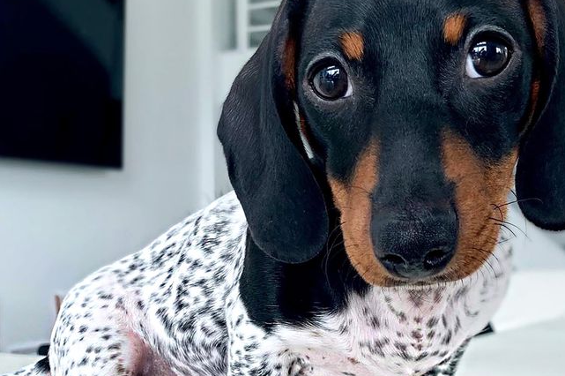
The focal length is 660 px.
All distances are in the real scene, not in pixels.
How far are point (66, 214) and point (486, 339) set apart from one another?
1.84m

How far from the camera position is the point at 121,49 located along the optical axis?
312 cm

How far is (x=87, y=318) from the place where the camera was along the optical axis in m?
1.07

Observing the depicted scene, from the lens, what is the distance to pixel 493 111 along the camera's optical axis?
2.19 ft

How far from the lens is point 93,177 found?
10.0 feet

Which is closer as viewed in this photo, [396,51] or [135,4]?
[396,51]

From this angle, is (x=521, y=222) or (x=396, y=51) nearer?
(x=396, y=51)

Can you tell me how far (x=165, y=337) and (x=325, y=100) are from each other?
51cm

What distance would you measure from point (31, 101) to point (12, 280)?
0.71 meters

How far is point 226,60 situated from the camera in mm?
3807

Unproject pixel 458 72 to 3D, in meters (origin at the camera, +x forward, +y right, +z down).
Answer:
(0.66, 0.18, -0.11)

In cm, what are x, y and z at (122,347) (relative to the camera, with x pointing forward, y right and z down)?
(104, -25, 25)

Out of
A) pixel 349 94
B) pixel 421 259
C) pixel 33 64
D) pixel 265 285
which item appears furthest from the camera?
pixel 33 64

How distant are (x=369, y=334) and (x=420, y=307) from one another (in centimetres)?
7

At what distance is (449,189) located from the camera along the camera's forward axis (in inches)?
23.7

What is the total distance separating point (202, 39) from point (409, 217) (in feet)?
11.2

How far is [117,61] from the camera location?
3.10m

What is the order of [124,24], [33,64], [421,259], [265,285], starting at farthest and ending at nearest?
[124,24]
[33,64]
[265,285]
[421,259]

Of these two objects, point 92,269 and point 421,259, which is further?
point 92,269

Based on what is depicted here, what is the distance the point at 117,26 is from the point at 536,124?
268 cm

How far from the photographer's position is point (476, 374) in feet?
4.68

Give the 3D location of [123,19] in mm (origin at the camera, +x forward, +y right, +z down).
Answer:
(3137, -749, -793)

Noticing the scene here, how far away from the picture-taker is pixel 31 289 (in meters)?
2.73
